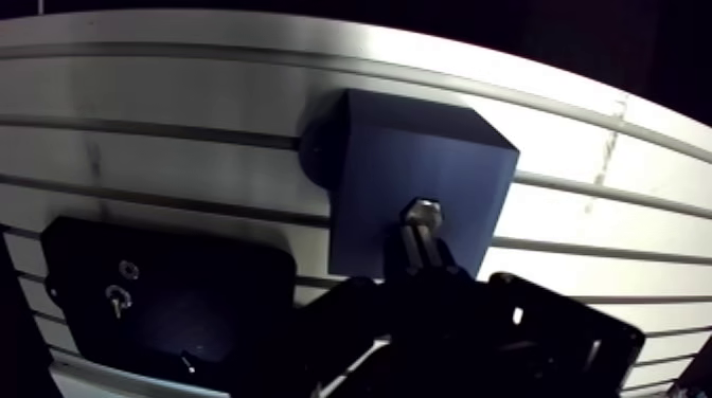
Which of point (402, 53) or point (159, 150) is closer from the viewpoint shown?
point (402, 53)

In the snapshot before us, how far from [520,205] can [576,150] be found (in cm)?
5.4

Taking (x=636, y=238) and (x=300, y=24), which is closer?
(x=300, y=24)

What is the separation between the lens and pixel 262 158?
0.239m

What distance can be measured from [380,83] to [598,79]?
143mm

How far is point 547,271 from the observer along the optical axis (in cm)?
28.0

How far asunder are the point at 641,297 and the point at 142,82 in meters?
0.450

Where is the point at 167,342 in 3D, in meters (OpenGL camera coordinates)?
(-0.145, -0.117, -0.305)

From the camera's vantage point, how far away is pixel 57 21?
192 mm

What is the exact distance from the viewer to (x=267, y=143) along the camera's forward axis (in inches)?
9.35

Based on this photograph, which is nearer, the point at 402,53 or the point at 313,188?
the point at 402,53

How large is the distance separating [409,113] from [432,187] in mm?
39

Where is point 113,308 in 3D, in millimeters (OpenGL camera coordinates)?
(-185, -86, -287)

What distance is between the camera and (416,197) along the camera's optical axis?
6.76 inches

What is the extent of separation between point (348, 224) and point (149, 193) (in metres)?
0.148

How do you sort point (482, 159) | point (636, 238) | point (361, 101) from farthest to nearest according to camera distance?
1. point (636, 238)
2. point (361, 101)
3. point (482, 159)

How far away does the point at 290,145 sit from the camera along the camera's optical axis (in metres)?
0.239

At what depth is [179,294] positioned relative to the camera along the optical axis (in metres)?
0.282

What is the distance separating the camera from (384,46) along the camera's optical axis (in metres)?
0.207

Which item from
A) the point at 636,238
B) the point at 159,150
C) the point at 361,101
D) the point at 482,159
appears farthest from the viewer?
the point at 636,238

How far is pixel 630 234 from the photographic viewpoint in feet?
0.873

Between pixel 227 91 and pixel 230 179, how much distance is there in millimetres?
55

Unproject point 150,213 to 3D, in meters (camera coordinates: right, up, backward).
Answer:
(-0.129, -0.007, -0.256)
